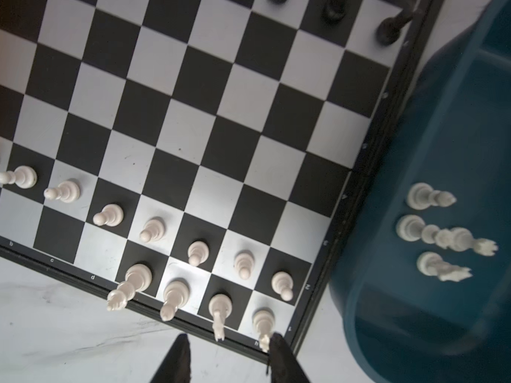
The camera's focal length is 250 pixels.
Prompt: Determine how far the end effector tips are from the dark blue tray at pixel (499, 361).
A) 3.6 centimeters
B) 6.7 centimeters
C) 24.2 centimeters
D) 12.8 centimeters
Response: C

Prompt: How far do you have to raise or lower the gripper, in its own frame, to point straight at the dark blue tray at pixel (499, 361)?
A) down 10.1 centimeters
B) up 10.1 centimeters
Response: A

